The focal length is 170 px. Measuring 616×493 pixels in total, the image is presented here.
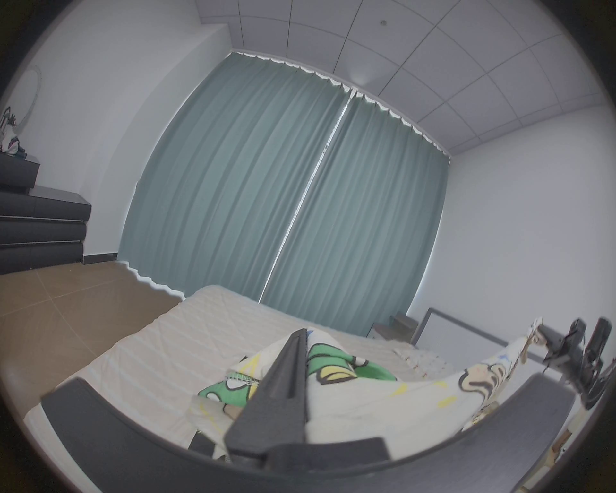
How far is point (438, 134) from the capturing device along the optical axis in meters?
1.53

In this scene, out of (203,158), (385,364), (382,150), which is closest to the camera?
(385,364)

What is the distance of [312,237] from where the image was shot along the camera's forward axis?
1498mm

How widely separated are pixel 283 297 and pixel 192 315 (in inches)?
34.70

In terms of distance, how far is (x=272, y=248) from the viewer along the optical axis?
4.733 feet

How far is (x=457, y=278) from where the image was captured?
1.27 meters

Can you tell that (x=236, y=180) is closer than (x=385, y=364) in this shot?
No

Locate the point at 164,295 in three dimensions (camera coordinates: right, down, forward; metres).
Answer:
(-1.355, 0.460, 1.236)

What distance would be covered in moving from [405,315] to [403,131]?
2.23m

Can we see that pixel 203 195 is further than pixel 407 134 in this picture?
No

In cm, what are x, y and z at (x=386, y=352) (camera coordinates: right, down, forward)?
(62.6, 83.9, 110.2)

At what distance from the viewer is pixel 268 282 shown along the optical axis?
1452 millimetres

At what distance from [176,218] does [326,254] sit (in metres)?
1.46

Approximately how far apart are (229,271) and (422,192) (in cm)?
225.0

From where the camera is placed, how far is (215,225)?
4.461 feet

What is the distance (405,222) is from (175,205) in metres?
2.34

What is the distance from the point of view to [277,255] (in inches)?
57.12

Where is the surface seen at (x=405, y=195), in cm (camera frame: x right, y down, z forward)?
(108.4, -56.5, 163.4)

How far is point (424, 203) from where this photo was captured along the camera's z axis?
1.69 metres

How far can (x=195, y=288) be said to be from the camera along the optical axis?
4.420 feet

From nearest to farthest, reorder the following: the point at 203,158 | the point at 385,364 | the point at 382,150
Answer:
1. the point at 385,364
2. the point at 203,158
3. the point at 382,150

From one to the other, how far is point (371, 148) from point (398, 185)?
49.4 cm

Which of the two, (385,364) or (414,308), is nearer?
(385,364)
